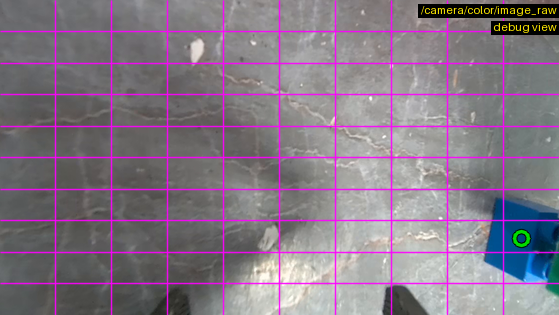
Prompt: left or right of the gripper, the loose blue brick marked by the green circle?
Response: Relative to my fingers, the loose blue brick marked by the green circle is on my right.

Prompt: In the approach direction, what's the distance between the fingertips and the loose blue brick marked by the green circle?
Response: The approach depth from the fingertips to the loose blue brick marked by the green circle is about 5.4 cm.

